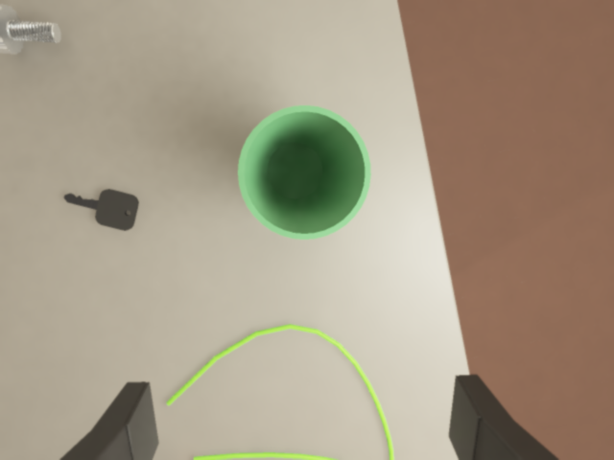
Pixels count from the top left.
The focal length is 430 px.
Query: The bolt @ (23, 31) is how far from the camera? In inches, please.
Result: Estimated at 10.7 in.
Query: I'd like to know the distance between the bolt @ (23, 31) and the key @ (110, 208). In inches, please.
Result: Estimated: 4.8 in.
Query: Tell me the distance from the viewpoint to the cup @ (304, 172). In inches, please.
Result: Maybe 12.4 in.
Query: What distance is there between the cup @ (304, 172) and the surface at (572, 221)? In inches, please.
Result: I'd say 48.8 in.
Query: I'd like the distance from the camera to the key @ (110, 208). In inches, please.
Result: Maybe 12.1 in.
